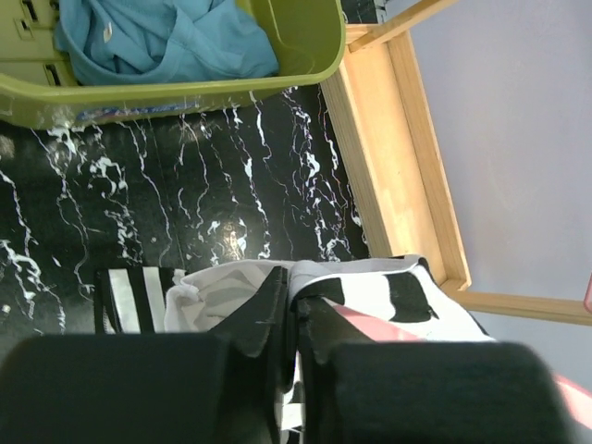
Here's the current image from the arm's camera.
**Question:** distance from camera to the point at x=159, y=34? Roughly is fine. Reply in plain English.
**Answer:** Looks like 373 mm.

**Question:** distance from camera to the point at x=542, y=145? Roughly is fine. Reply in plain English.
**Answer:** Looks like 662 mm.

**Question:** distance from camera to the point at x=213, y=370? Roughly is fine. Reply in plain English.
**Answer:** Looks like 32 mm.

